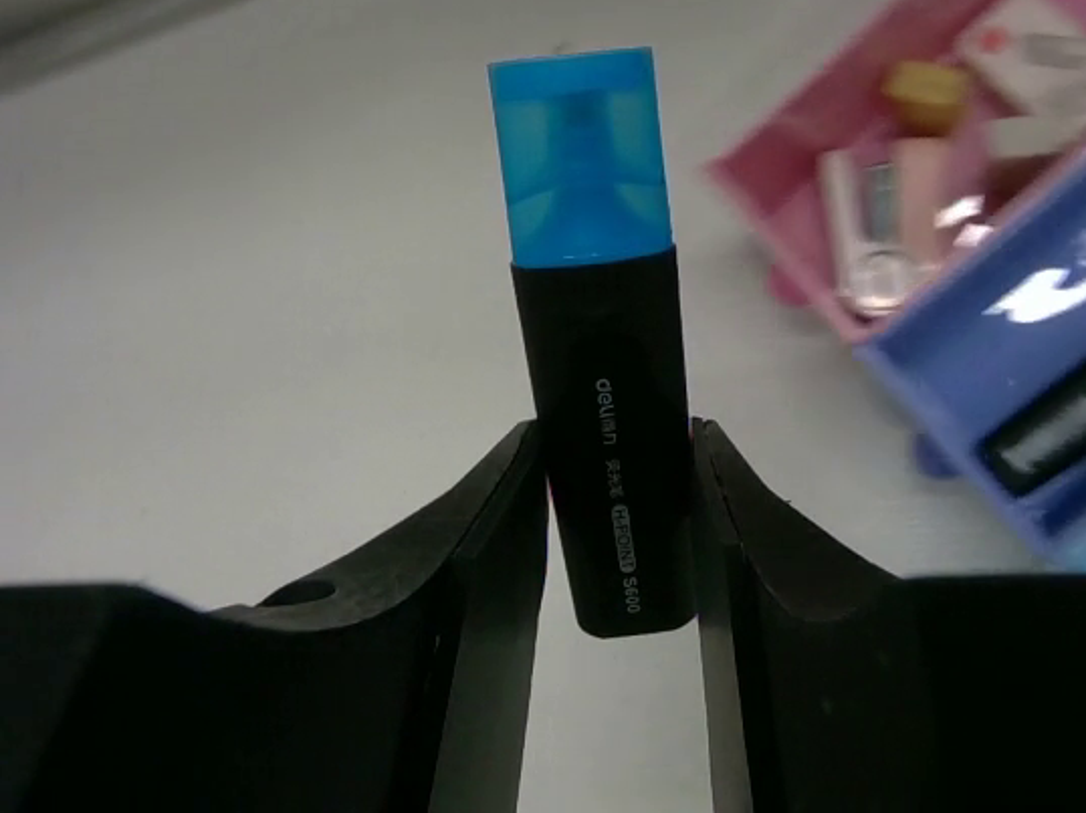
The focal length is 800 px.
How wide is the marker located at (576,118) from the gripper's point of view? Tell me briefly.
Probably around 25 mm.
